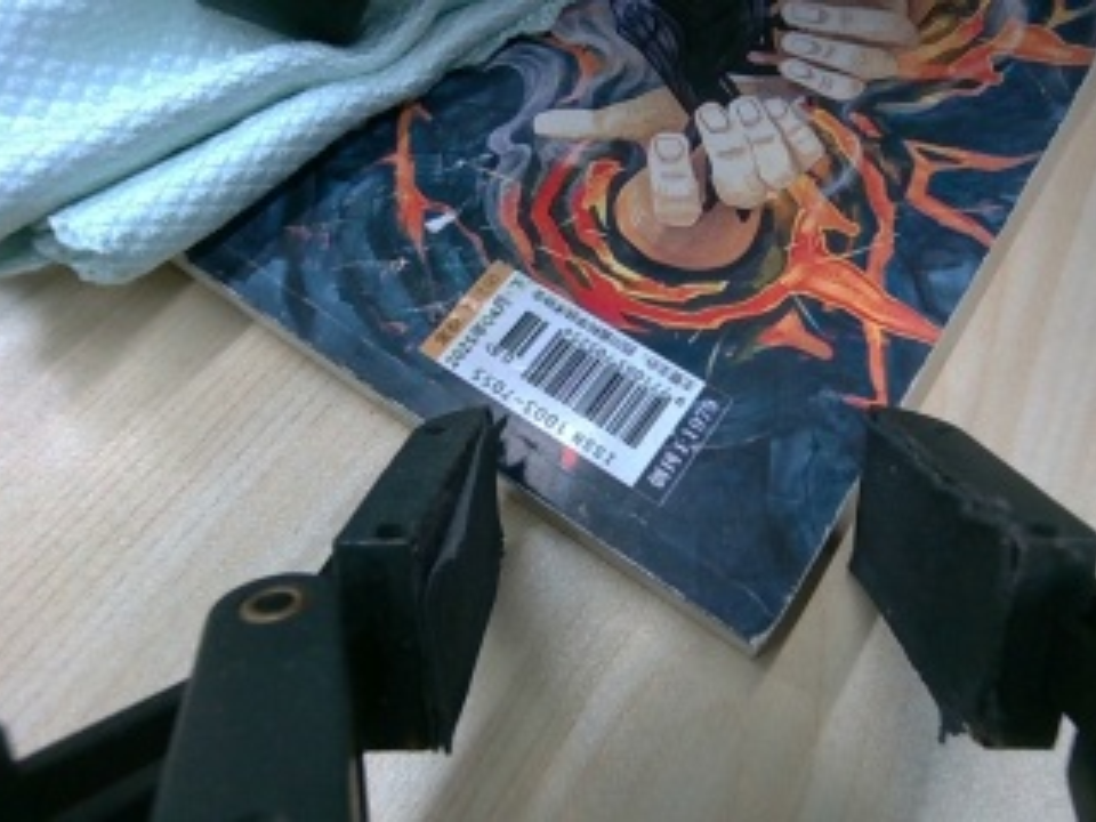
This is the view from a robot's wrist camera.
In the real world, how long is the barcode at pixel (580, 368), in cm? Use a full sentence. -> Taking its longest dimension, the barcode at pixel (580, 368) measures about 3.9 cm.
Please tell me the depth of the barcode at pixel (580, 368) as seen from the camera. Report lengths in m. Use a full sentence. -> The barcode at pixel (580, 368) sits 0.111 m from the camera.
